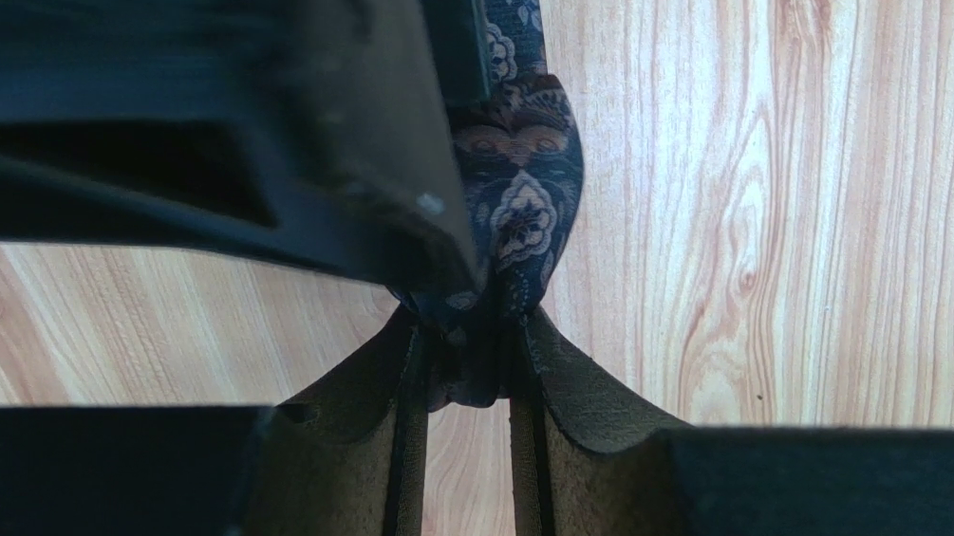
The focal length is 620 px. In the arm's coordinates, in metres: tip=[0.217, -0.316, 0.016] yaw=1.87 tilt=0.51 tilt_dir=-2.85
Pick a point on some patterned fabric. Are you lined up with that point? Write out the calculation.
Patterned fabric: pixel (516, 136)
Where the gripper would land: (473, 283)
Offset right in the picture: about 0.008 m
Offset up in the picture: about 0.046 m
Picture right, in the arm's axes = (cos(yaw), sin(yaw)) = (cos(1.87), sin(1.87)) = (-0.295, 0.956)
Picture up, in the arm's axes = (-sin(yaw), cos(yaw)) = (-0.956, -0.295)
Move = offset right * picture right + offset up * picture up = 0.008 * (-0.295, 0.956) + 0.046 * (-0.956, -0.295) = (-0.046, -0.006) m
Target = tip + move = (0.217, -0.316) + (-0.046, -0.006) = (0.171, -0.322) m
Distance to move = sqrt((-0.046)^2 + (-0.006)^2) = 0.046 m
Lined up (within 0.02 m)? 0.046 >= 0.02, so no
